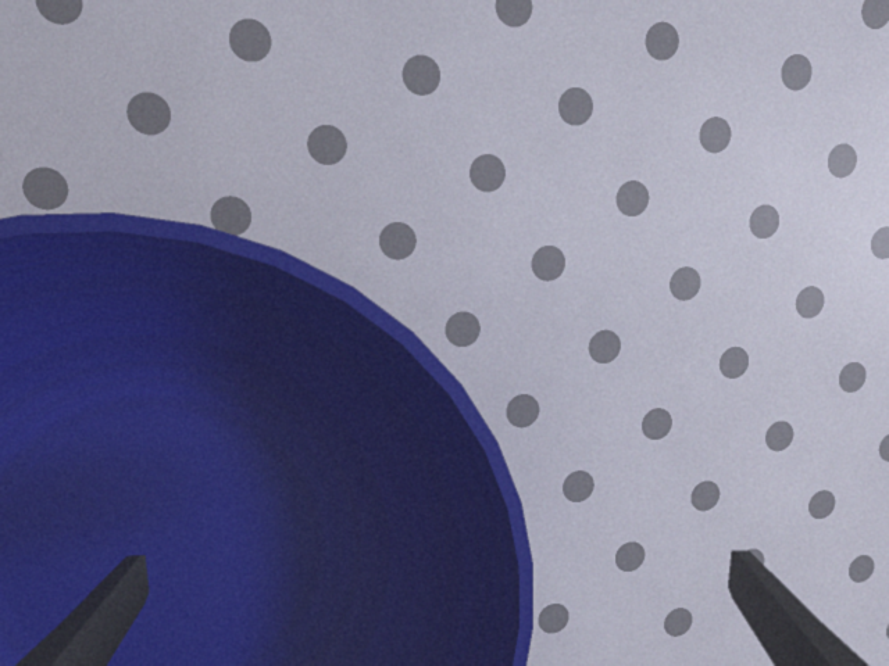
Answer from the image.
Operator: Which is more near to the fingers, the surface at (449,311) or the surface at (506,9)?
Robot: surface at (449,311)
Operator: Find: distance between gripper tips and the bowl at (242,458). I need it in centimeters.
Robot: 7.0
Operator: Is the surface at (220,383) on the gripper's right or left side?
Robot: left
Operator: How much does the wrist need to advance for the fingertips to be even with the surface at (220,383), in centimeters?
Robot: 5.3
